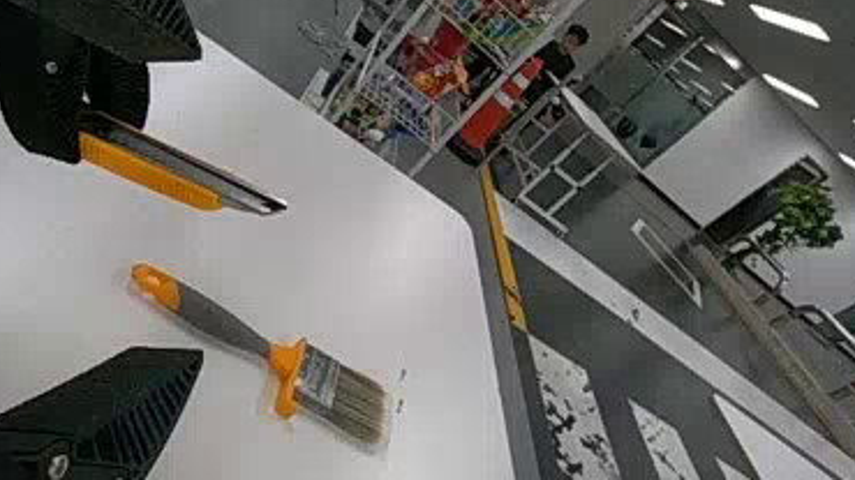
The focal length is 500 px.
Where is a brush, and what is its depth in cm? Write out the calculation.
Pixel: (326, 391)
Endpoints: (155, 299), (387, 432)
Size in the image = √((387 - 155)² + (432 - 299)²) = 267 px
Actual size ≈ 20.9 cm
Distance from the camera = focal length × actual size / size in the image = 500 × 20.9 / 267 = 39.1 cm
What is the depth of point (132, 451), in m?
0.141
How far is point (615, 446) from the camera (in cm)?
211.7
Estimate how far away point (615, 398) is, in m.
2.456
